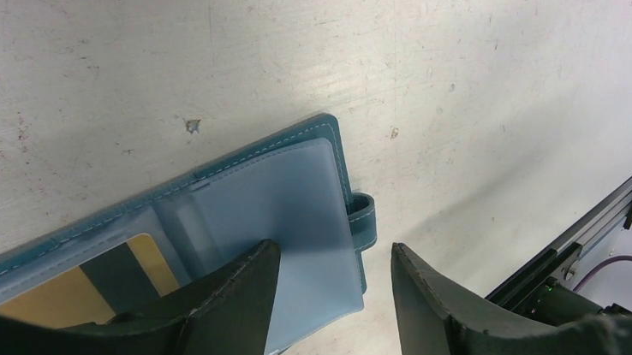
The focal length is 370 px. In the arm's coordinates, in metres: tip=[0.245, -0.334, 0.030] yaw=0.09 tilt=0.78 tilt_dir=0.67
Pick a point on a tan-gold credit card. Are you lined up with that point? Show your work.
Tan-gold credit card: pixel (123, 278)
Going straight down, the gripper lands at: (319, 241)
Error right in the picture ≈ -0.071 m
Error up in the picture ≈ 0.013 m (measured parallel to the ground, though from here the point appears below the landing spot)
Picture right, in the arm's axes = (cos(yaw), sin(yaw)) = (cos(0.09), sin(0.09)) = (0.996, 0.090)
Picture up, in the arm's axes = (-sin(yaw), cos(yaw)) = (-0.090, 0.996)
Move = error right × picture right + error up × picture up = -0.071 × (0.996, 0.090) + 0.013 × (-0.090, 0.996) = (-0.072, 0.007) m
Goal = tip + move = (0.245, -0.334) + (-0.072, 0.007) = (0.173, -0.327) m
Length of the move = √((-0.072)² + 0.007²) = 0.072 m
Lined up (within 0.02 m)? 0.072 ≥ 0.02, so no
